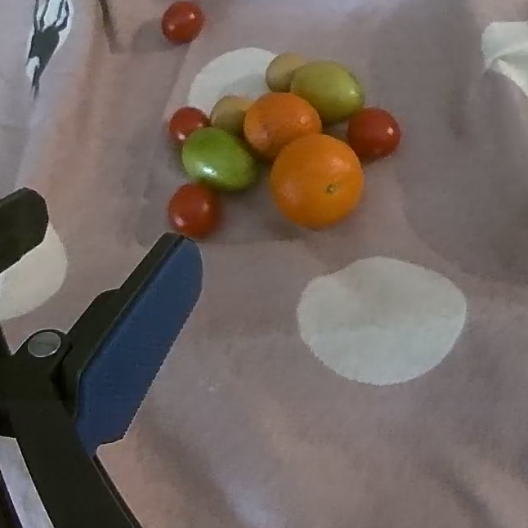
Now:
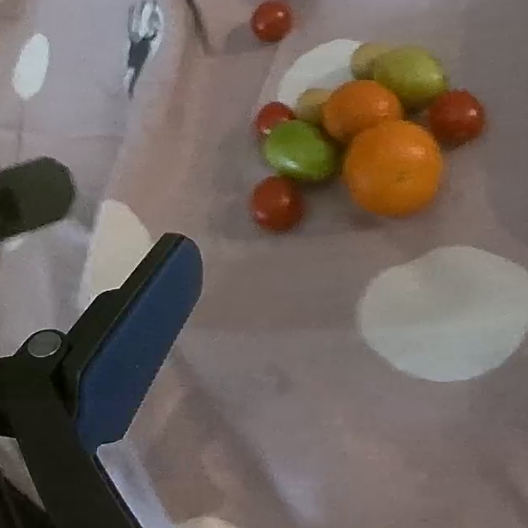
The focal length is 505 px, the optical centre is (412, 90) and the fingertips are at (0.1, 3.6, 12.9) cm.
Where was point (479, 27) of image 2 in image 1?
[390, 48]
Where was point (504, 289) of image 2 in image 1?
[431, 297]
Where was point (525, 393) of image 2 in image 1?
[460, 392]
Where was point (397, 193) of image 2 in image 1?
[324, 204]
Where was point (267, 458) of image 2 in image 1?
[209, 462]
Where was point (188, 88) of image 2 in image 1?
[95, 84]
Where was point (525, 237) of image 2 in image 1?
[443, 249]
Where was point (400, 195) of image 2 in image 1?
[327, 207]
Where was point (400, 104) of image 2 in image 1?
[320, 117]
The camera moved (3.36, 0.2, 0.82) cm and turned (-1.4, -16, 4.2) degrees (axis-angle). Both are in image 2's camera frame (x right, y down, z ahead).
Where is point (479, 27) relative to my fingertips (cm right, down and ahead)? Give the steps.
Same point in image 1: (390, 48)
Lens distortion: small
Without the rotation = (390, 48) rotated by (1.4, 16, -4.2) degrees = (530, 31)
Disparity in x = 530 - 479 = 51 px
Pixels from centre = 530 - 412 = 118 px
Depth = (focal length · move right - pixels from centre · move ahead) / disparity = (505 · 3.36 - 118 · 0.82) / 51 = (1696.8 - 96.76) / 51 = 1600.04 / 51 = 31.4 cm
Right of the camera = (x - centre x) · depth / focal length = (479 - 412) · 31.4 / 505 = 4.2 cm
Down from the camera = (y - centre y) · depth / focal length = (27 - 90) · 31.4 / 505 = -3.9 cm
From the fingertips = (right, down, depth) - fingertips = (4.2, -3.9, 31.4) - (0.1, 3.6, 12.9) = (4.1, -7.5, 18.5) cm
Would the fingertips close on that exact spot? no
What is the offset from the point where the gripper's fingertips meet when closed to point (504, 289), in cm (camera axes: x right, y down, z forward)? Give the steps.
Same point in image 1: (431, 297)
Lens distortion: large, but it has little effect on this depth
Without the rotation = (431, 297) rotated by (1.4, 16, -4.2) degrees = (592, 286)
Disparity in x = 592 - 504 = 88 px
Pixels from centre = 592 - 412 = 180 px
Depth = (focal length · move right - pixels from centre · move ahead) / disparity = (505 · 3.36 - 180 · 0.82) / 88 = (1696.8 - 147.6) / 88 = 1549.2 / 88 = 17.6 cm
Right of the camera ≈ 3.4 cm
Down from the camera ≈ 7.4 cm
From the fingertips = (right, down, depth) - fingertips = (3.4, 7.4, 17.6) - (0.1, 3.6, 12.9) = (3.3, 3.8, 4.7) cm
Would the fingertips close on that exact spot? no
